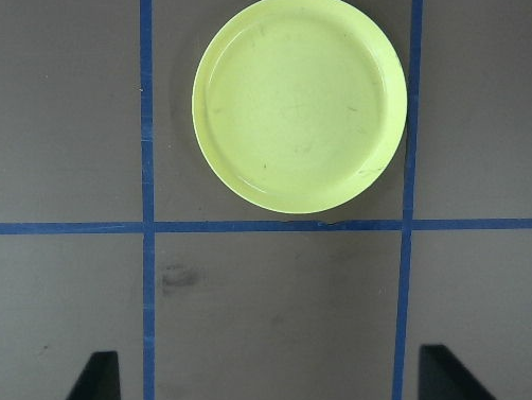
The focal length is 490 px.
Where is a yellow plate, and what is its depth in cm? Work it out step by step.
Position in the image: (300, 93)
Edges: (222, 180), (376, 25)
Apparent size = sqrt((376 - 222)^2 + (180 - 25)^2) = 218 px
Real size: about 18.8 cm
Depth = focal length * real size / apparent size = 490 * 18.8 / 218 = 42.3 cm
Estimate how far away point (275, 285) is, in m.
0.455
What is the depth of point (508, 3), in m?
0.441
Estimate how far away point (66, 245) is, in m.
0.435
